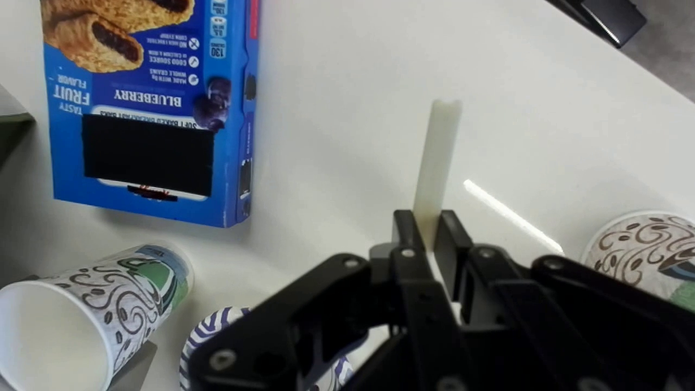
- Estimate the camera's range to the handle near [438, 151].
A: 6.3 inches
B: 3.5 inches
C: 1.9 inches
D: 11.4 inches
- A
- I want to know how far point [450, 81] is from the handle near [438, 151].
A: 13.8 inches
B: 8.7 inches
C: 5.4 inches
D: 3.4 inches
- C
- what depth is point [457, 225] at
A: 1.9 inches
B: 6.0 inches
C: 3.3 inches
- B
